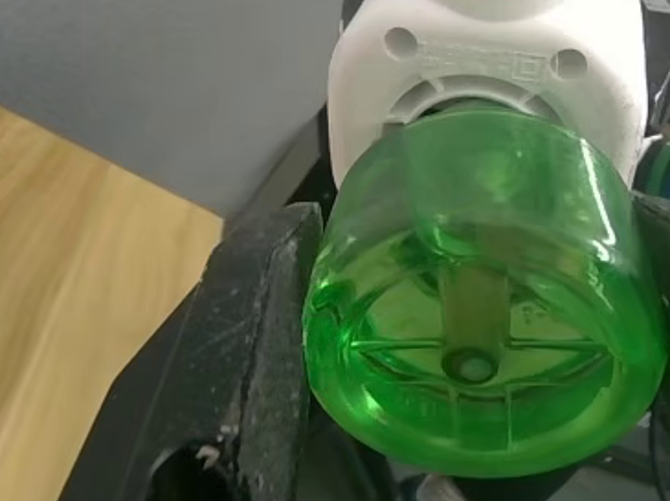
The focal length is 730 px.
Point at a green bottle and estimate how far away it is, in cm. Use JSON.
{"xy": [483, 314], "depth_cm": 8.4}
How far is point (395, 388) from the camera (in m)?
0.091
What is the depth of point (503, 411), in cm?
9.0
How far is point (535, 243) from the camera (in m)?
0.079
